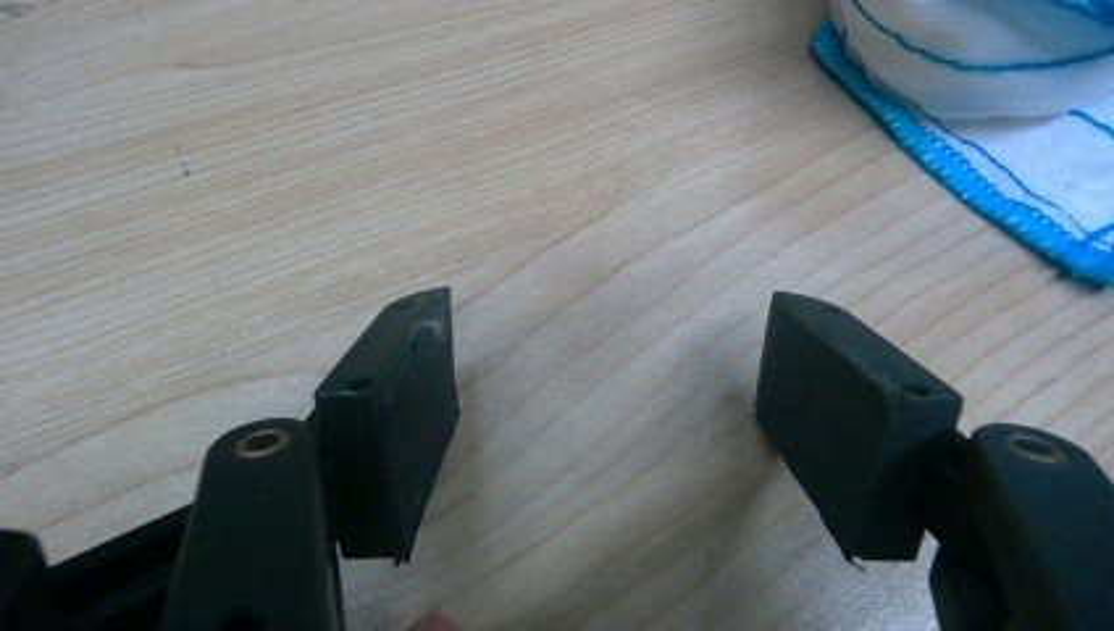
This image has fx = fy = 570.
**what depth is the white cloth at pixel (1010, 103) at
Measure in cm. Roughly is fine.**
13

